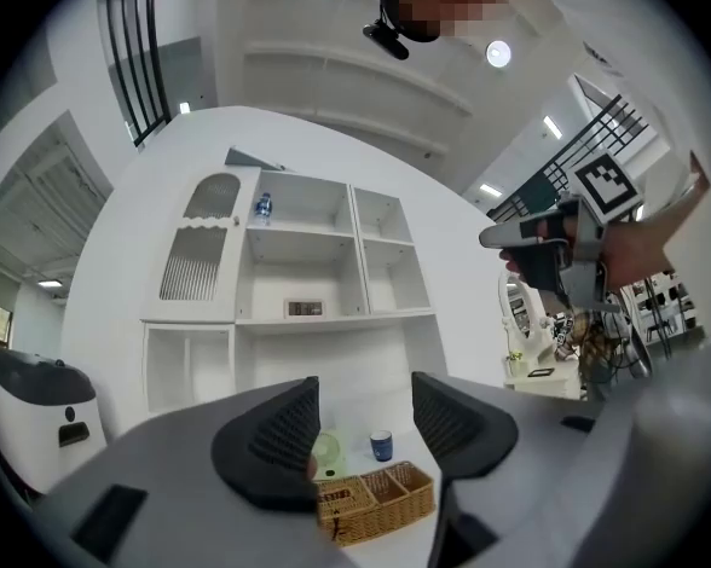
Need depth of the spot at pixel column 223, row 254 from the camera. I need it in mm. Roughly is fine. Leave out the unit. 473
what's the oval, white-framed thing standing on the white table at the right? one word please mirror
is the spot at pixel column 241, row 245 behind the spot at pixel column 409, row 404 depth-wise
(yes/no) no
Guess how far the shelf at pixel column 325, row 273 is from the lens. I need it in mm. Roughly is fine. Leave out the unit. 842
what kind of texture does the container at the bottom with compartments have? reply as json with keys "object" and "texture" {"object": "container", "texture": "woven"}
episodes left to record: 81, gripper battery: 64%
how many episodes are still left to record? there are 81 episodes left to record.
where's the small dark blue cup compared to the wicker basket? just behind the basket
